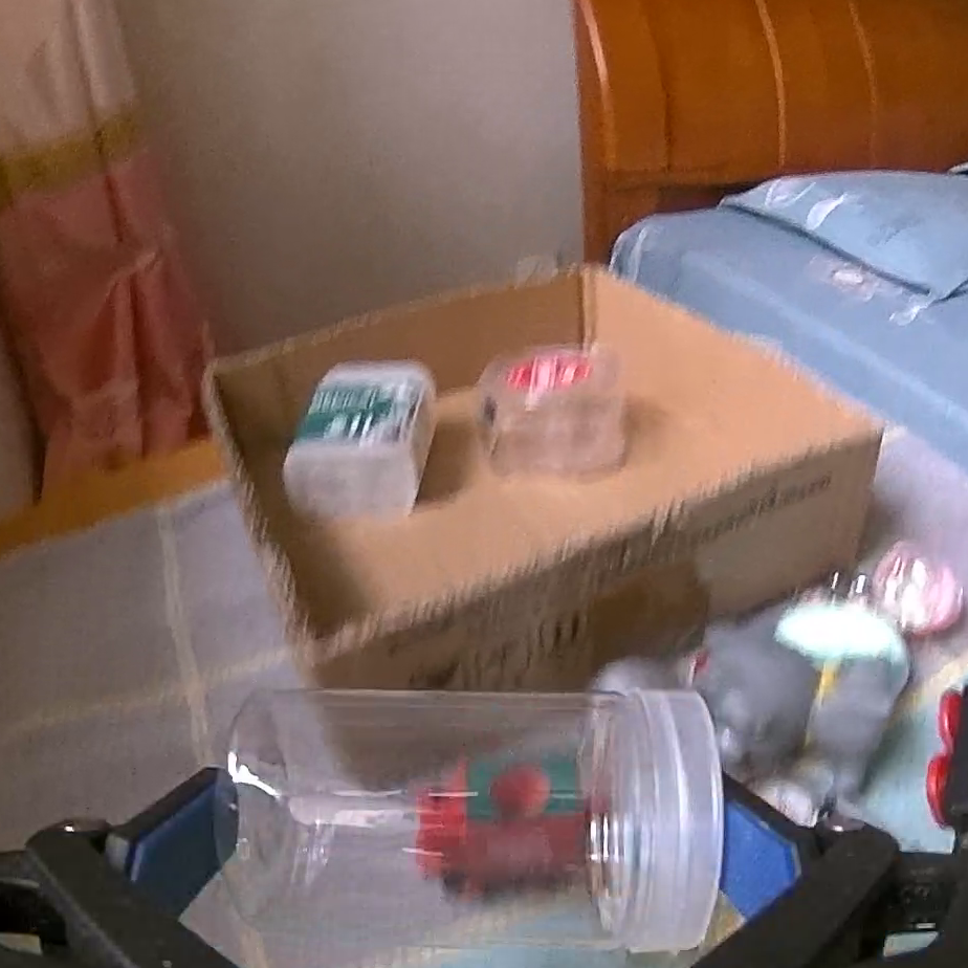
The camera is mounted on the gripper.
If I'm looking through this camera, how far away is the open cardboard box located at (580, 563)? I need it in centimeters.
~25.0 centimeters.
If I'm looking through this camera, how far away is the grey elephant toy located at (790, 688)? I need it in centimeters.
~24.6 centimeters.
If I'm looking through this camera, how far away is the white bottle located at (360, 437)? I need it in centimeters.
~35.2 centimeters.
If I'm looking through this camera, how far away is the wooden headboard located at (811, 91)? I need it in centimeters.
~108.8 centimeters.
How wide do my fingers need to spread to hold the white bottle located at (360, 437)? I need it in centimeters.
~6.5 centimeters.
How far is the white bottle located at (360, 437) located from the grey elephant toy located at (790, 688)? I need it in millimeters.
~216 millimeters.
